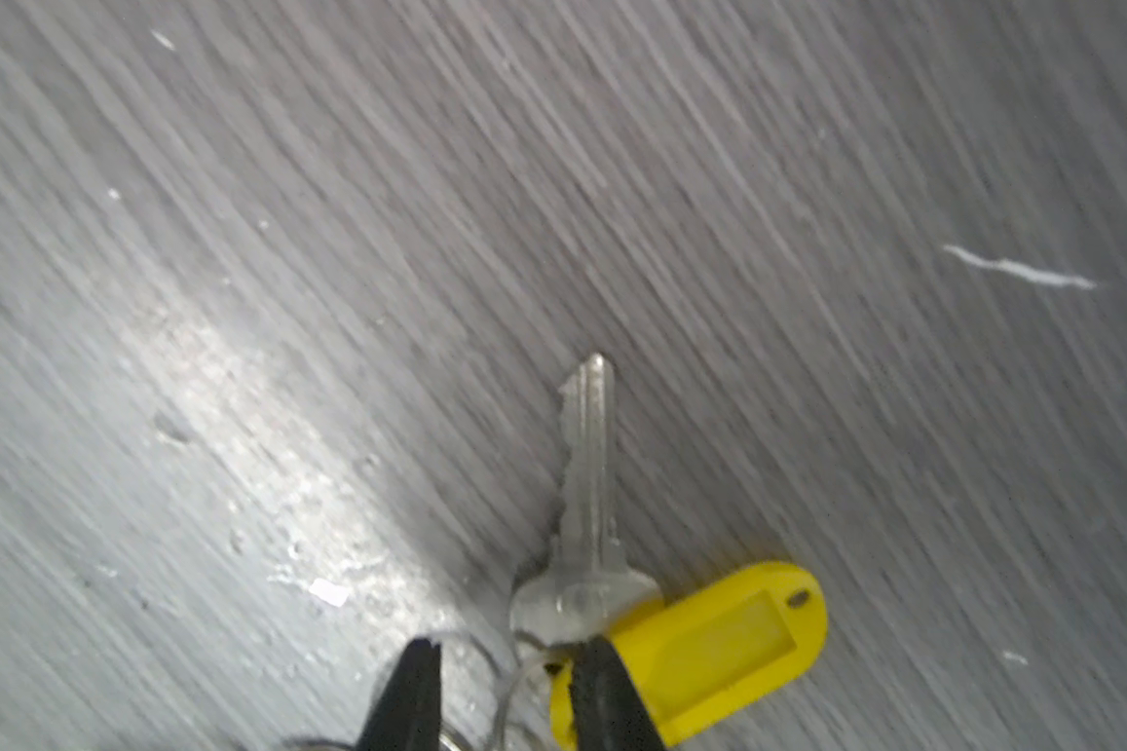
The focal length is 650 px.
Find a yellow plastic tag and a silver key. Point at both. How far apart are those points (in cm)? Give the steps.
Yellow plastic tag: at (733, 641), depth ≈ 10.5 cm
Silver key: at (590, 588), depth ≈ 10.6 cm
Gap in the image plane ≈ 2.4 cm
Depth gap = 10.6 - 10.5 = 0.1 cm
Distance = sqrt(gap in the image plane^2 + depth gap^2) = sqrt(2.4^2 + 0.1^2) = 2.4 cm
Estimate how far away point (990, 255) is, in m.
0.096
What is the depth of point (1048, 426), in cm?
10.1
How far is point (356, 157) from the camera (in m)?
0.095
